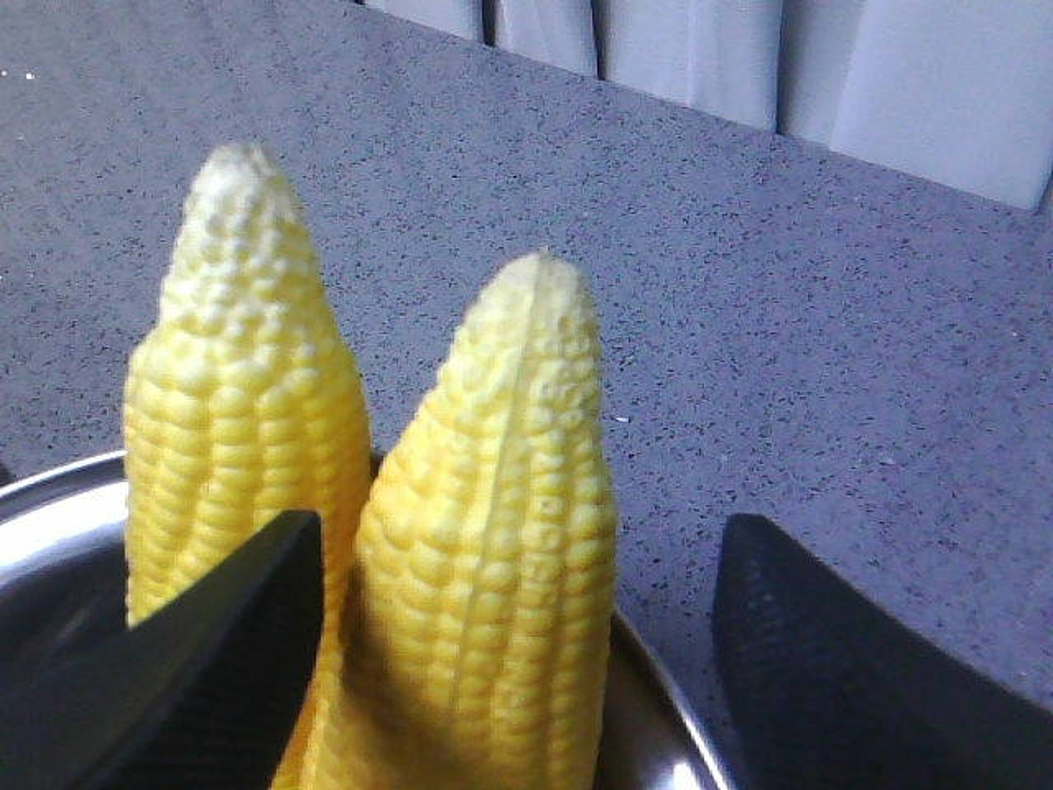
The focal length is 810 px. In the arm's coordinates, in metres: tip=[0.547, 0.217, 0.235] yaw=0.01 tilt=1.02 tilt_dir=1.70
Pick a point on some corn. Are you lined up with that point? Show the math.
Corn: at (247, 427)
Going straight down, the gripper lands at: (529, 573)
Gap right in the picture ≈ -0.047 m
Gap up in the picture ≈ 0.025 m
Picture right, in the arm's axes = (cos(yaw), sin(yaw)) = (cos(0.01), sin(0.01)) = (1.000, 0.010)
Picture up, in the arm's axes = (-sin(yaw), cos(yaw)) = (-0.010, 1.000)
Move = gap right × picture right + gap up × picture up = -0.047 × (1.000, 0.010) + 0.025 × (-0.010, 1.000) = (-0.047, 0.025) m
Goal = tip + move = (0.547, 0.217) + (-0.047, 0.025) = (0.500, 0.242) m
Length of the move = √((-0.047)² + 0.025²) = 0.053 m
Lined up (within 0.02 m)? 0.053 ≥ 0.02, so no
